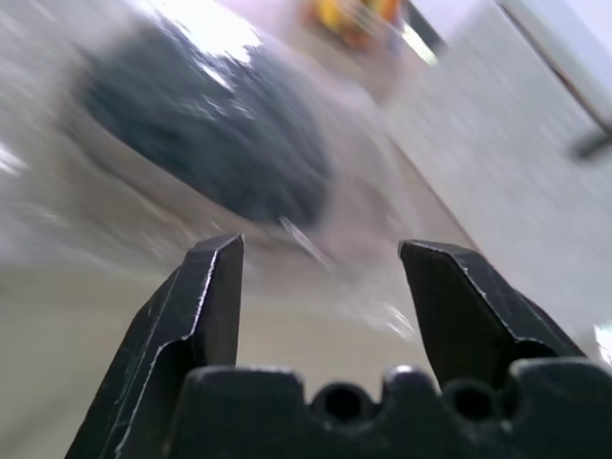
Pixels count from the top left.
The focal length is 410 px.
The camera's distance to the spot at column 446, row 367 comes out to eight centimetres.
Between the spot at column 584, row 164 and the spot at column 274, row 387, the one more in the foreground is the spot at column 274, row 387.
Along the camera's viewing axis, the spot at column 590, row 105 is twenty-nine centimetres out.
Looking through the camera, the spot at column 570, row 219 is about thirty-two centimetres away.
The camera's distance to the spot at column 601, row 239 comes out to thirty-two centimetres.
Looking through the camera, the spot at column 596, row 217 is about thirty-one centimetres away.
